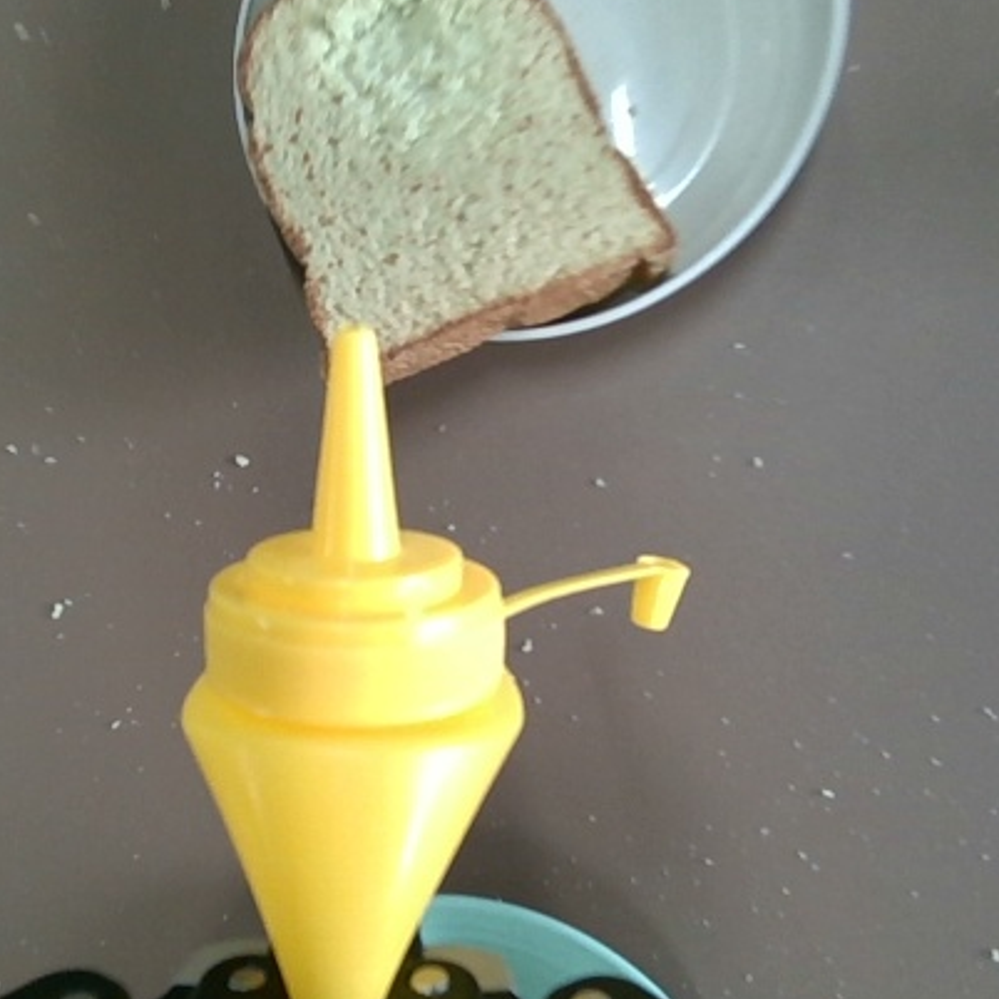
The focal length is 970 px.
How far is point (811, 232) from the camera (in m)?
0.31
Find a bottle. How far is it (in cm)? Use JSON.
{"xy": [354, 707], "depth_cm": 10.8}
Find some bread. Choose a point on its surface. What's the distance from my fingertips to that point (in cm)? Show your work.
Where the fingertips would meet: at (365, 911), depth ≈ 16.4 cm
Bread: at (446, 160), depth ≈ 30.2 cm
Ahead = object depth − fingertip depth = 30.2 − 16.4 = 13.8 cm
Right of the fingertips ≈ 1.6 cm
Down from the fingertips ≈ -18.6 cm
Distance = √(ahead² + right² + down²) = √(13.8² + 1.6² + (-18.6)²) = 23.2 cm
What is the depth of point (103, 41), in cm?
37.2
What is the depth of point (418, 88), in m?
0.31
